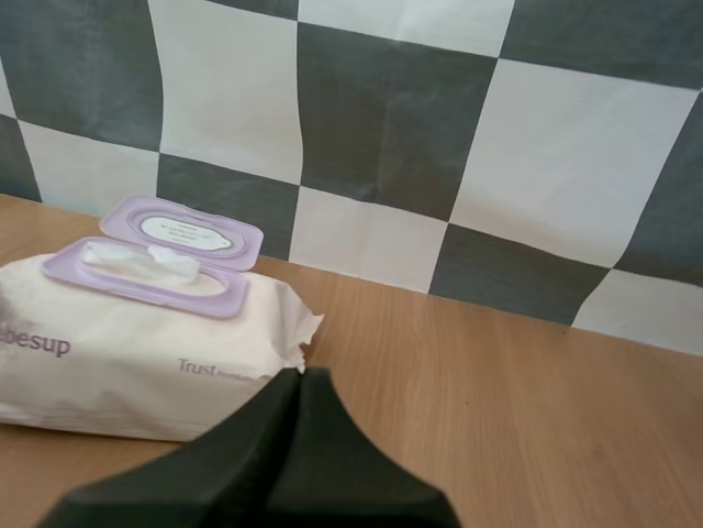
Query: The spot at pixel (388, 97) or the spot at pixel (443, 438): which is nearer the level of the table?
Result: The spot at pixel (443, 438) is lower.
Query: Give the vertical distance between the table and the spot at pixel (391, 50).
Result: Its height is 22.3 centimetres.
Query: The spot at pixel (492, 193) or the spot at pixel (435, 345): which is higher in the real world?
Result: The spot at pixel (492, 193) is higher.
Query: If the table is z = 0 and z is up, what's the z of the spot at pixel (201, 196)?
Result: Its height is 4.6 centimetres.
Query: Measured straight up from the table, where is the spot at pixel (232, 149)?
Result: Its height is 10.3 centimetres.
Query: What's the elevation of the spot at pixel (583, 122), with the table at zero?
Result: Its height is 20.1 centimetres.
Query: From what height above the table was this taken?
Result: The camera is at 23.5 centimetres.
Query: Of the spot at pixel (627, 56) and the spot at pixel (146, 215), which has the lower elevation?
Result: It's the spot at pixel (146, 215).
